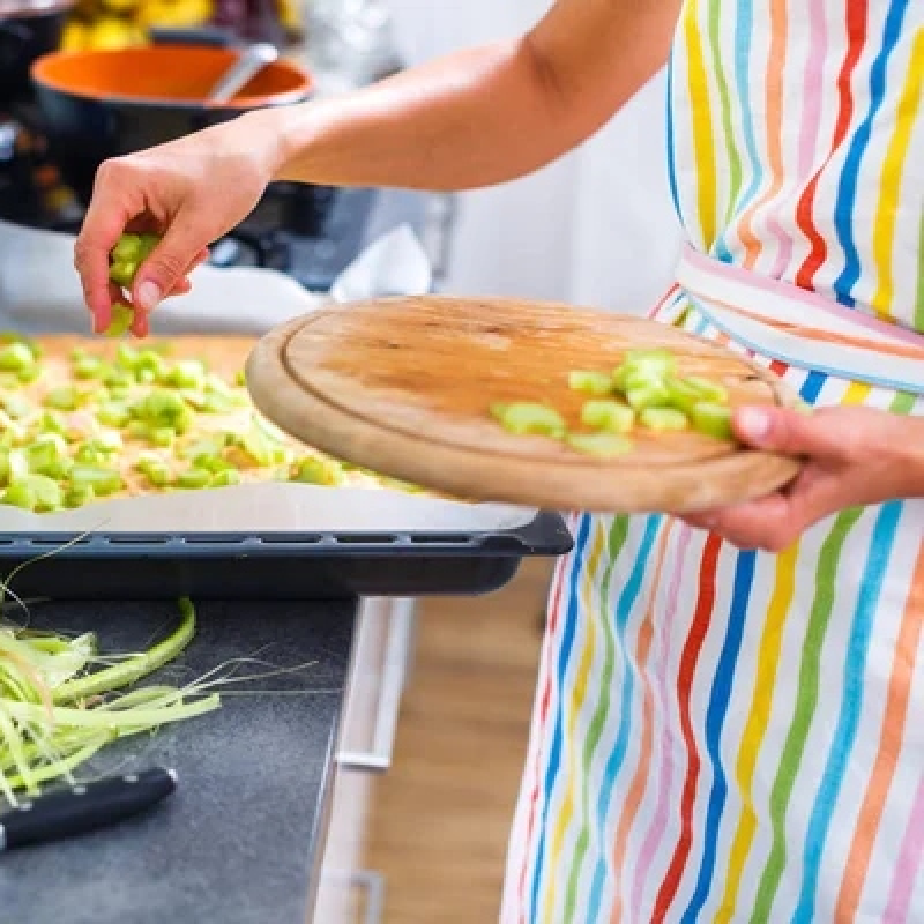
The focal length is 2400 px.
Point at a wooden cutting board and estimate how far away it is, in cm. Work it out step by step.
Location: (483, 361)
Opposite edges: (248, 366), (798, 467)
Size in the image = √((798 - 248)² + (467 - 366)²) = 559 px
Physical size ≈ 28.5 cm
Distance from the camera = focal length × physical size / size in the image = 2400 × 28.5 / 559 = 122.4 cm
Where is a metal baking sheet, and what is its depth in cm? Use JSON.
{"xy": [162, 523], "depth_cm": 140.8}
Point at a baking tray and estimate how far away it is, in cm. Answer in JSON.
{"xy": [167, 548], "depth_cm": 134.2}
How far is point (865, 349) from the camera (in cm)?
128.2
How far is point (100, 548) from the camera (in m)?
1.35
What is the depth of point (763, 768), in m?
1.32
